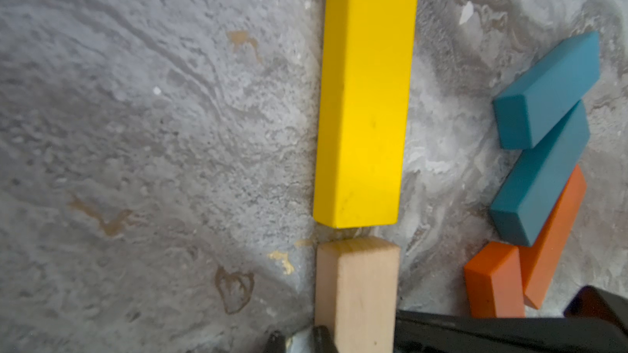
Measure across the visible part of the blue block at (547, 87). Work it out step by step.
Actual size ≈ 3.3 cm
Opposite edges: (529, 69), (569, 109)
Size in pixels = √((569 − 529)² + (109 − 69)²) = 57 px
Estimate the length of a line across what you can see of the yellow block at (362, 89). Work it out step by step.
Actual size ≈ 3.0 cm
Opposite edges: (321, 86), (408, 93)
Size in pixels = √((408 − 321)² + (93 − 86)²) = 87 px
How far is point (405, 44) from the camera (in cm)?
8.7
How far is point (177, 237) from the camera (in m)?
0.076
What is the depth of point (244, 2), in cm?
7.8
